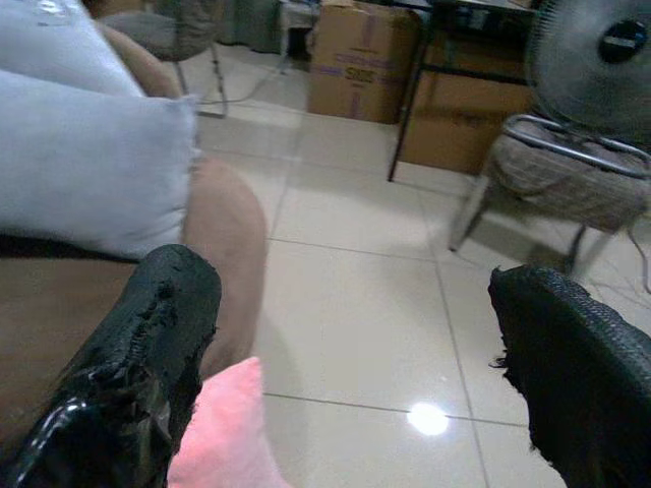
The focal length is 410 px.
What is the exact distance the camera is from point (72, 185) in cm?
56.8

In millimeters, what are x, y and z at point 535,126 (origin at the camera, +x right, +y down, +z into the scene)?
(660, -358, 1299)

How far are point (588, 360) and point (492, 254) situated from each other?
1.493m

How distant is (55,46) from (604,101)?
1269 millimetres

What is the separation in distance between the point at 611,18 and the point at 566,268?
789 mm

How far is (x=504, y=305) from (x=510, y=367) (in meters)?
0.015

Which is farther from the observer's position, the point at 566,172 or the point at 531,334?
the point at 566,172

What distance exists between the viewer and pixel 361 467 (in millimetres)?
847

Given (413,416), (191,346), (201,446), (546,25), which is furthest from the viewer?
(546,25)

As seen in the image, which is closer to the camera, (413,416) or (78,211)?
(78,211)

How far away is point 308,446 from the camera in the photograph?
34.02 inches

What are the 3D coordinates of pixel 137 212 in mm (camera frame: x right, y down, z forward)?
(-271, -39, 596)

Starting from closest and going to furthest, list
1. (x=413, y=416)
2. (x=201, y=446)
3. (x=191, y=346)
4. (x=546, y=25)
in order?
1. (x=191, y=346)
2. (x=201, y=446)
3. (x=413, y=416)
4. (x=546, y=25)

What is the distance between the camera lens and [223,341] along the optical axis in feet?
2.044

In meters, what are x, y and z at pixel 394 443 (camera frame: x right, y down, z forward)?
(0.148, 0.439, 0.892)

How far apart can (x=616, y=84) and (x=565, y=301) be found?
127.9cm

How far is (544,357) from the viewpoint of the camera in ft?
0.255

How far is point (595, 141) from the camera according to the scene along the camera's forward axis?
1.270m

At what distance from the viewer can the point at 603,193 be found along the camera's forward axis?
1.082m

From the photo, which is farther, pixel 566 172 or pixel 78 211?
pixel 566 172

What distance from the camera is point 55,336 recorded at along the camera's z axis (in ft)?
1.765

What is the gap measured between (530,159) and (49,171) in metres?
1.124

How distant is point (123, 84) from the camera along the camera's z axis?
2.491ft
